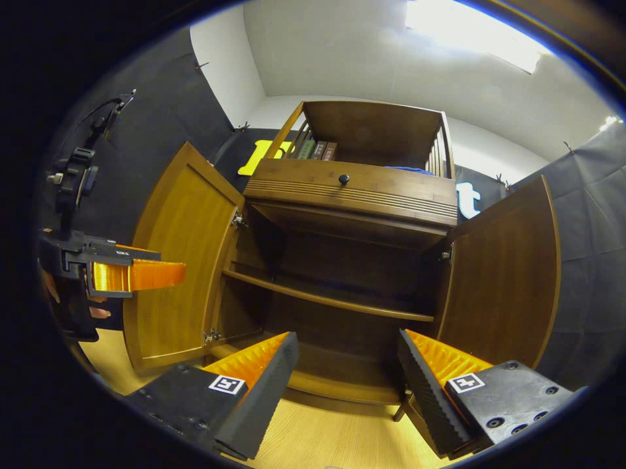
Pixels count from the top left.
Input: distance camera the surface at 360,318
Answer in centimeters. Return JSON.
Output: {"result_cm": 70.4}
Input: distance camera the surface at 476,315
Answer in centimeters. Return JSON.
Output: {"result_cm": 23.4}
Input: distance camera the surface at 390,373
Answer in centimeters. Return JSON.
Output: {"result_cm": 54.0}
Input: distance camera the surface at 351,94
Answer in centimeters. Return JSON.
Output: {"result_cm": 192.8}
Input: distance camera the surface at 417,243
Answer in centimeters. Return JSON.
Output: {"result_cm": 57.1}
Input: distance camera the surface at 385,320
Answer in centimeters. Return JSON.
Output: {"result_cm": 68.3}
